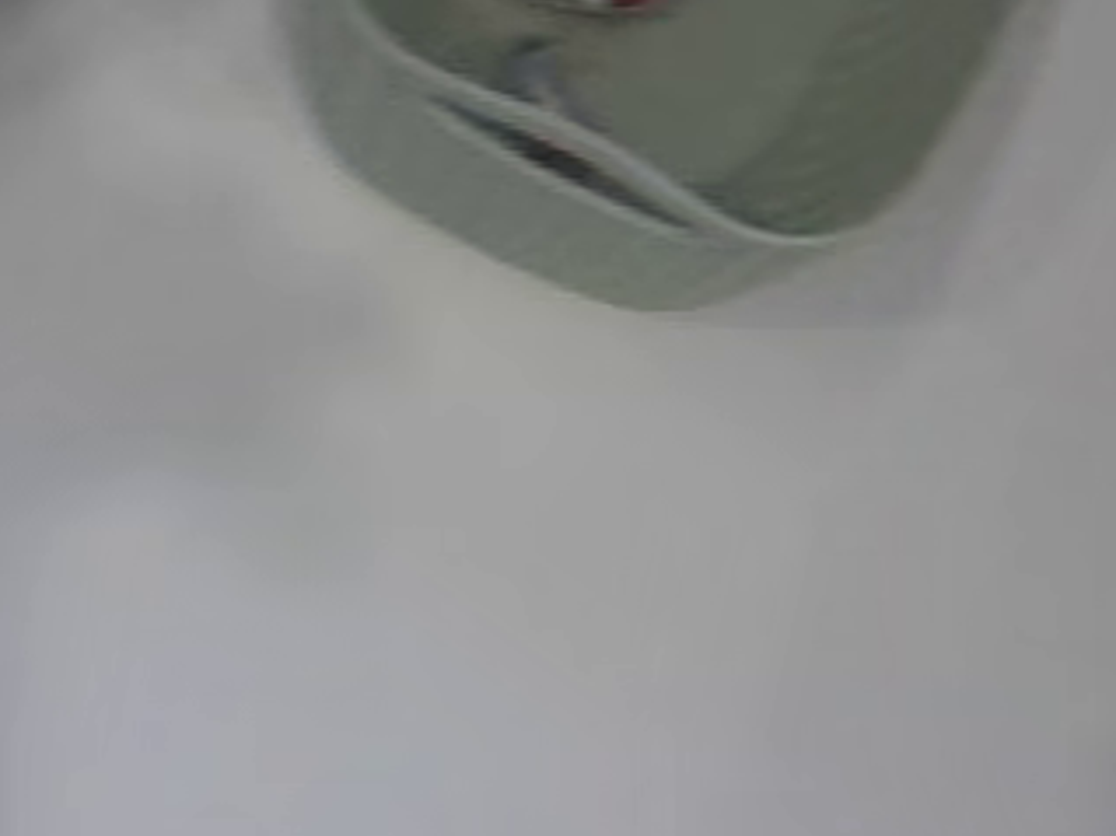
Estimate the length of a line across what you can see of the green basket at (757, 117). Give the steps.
Real span ≈ 15.5 cm
Opposite edges: (306, 82), (970, 82)
Span in pixels = 970 − 306 = 664 px
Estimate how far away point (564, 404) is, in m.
0.452
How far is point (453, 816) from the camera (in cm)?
42.9
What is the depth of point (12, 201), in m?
0.431
